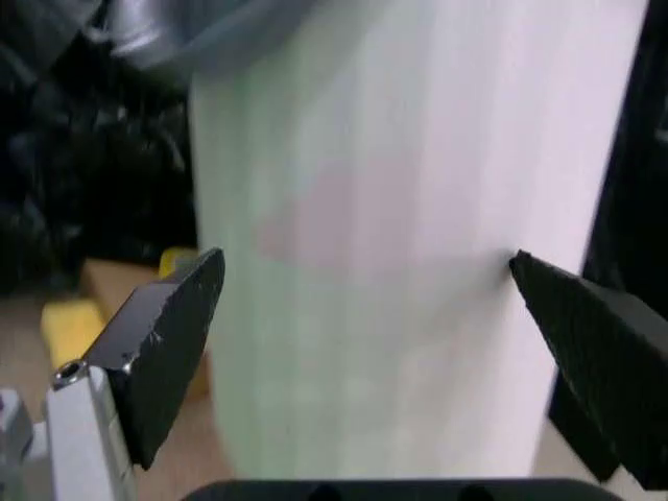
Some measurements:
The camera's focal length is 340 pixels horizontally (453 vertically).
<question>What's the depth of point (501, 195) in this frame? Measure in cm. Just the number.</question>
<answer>12.9</answer>
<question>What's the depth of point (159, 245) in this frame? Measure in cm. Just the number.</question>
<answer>63.8</answer>
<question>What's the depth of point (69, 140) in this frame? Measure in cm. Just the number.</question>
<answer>56.8</answer>
